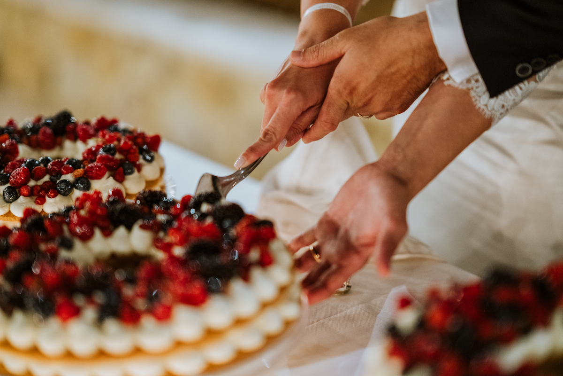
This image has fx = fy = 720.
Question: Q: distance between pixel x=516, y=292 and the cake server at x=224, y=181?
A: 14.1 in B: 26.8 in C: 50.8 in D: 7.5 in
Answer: A

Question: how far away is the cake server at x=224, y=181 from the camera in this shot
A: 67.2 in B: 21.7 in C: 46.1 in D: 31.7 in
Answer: D

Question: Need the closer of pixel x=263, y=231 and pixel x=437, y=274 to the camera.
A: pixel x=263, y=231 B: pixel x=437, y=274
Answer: A

